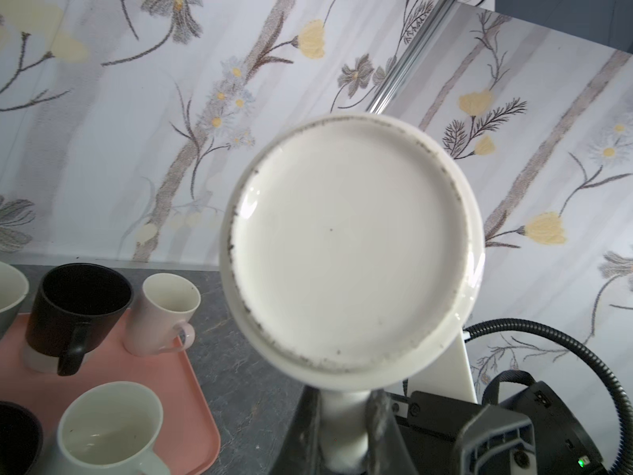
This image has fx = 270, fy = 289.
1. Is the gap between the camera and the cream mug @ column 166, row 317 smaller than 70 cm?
yes
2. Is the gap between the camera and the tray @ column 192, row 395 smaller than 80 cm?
yes
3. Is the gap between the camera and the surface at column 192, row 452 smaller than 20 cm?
no
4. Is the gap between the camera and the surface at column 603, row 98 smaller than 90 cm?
yes
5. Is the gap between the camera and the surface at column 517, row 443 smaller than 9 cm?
no
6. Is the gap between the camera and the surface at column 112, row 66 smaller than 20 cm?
no
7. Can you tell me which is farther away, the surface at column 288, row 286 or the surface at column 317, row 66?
the surface at column 317, row 66
